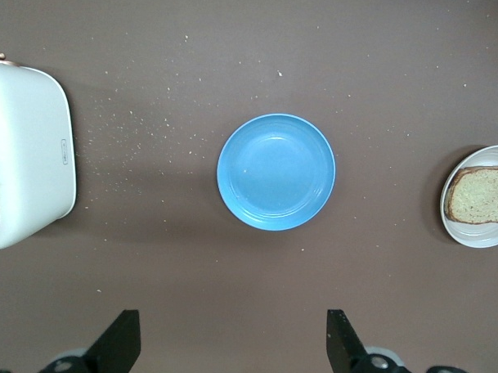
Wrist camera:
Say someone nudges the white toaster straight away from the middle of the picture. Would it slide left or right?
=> left
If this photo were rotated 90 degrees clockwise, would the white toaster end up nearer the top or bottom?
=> top
